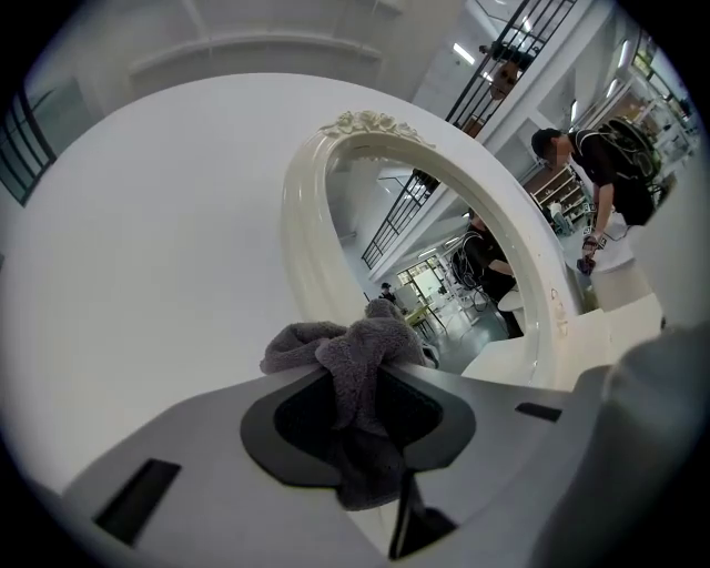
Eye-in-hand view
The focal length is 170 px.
range to point (422, 160) - 34.9 cm
direct distance the cloth near (358, 382)–point (281, 304) - 7.5 cm
the cloth near (358, 382) z distance from camera - 8.4 cm
point (280, 321) to point (422, 160) dist - 46.5 cm
more distant of point (280, 321) / point (333, 353) - point (280, 321)
point (281, 304) depth from viewpoint - 11.6 cm
Distance (point (233, 323), point (333, 353)) - 7.6 cm
point (311, 325) observed depth - 10.6 cm
